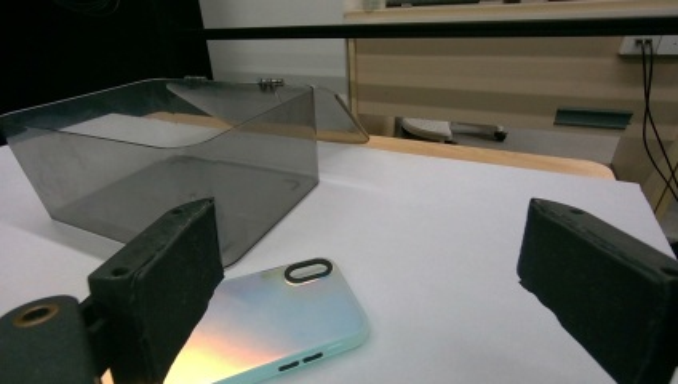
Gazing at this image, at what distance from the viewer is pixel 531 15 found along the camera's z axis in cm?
108.0

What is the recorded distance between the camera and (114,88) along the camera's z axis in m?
0.370

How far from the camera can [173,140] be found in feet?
1.472

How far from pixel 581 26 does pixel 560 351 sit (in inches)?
36.95

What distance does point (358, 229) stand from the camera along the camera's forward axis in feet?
0.945

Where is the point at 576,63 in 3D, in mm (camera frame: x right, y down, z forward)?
(763, -414, 1099)

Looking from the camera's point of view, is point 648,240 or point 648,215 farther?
point 648,215

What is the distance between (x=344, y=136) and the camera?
0.451 meters

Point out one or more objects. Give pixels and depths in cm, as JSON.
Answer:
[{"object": "phone case", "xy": [277, 325], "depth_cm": 20.7}, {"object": "box", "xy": [160, 172], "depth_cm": 21.6}]

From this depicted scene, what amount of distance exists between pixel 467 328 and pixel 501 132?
1.978m

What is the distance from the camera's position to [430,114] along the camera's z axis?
1.417 m

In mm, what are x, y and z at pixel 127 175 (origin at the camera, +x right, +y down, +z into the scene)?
(-142, -12, 234)

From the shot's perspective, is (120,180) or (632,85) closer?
(120,180)

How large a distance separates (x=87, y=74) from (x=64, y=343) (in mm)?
1598

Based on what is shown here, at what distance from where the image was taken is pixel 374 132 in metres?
1.792

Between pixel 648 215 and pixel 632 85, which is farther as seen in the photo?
pixel 632 85

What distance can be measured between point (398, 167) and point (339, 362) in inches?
9.68

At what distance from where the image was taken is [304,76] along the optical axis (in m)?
1.542
